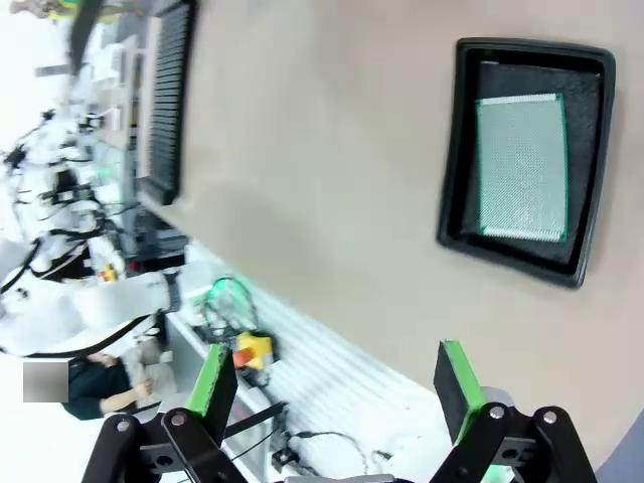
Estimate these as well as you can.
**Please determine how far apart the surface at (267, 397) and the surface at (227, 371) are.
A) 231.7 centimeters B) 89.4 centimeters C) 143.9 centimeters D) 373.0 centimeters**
B

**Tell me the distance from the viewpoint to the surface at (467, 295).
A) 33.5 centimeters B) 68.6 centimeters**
A

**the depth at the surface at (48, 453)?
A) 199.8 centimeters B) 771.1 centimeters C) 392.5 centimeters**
A

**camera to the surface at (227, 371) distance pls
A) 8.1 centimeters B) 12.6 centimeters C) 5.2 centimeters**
B

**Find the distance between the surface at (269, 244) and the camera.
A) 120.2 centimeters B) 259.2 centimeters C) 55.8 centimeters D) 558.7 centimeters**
C

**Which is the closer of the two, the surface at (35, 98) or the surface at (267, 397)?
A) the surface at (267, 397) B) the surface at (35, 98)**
A

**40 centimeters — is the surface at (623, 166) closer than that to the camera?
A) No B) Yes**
B

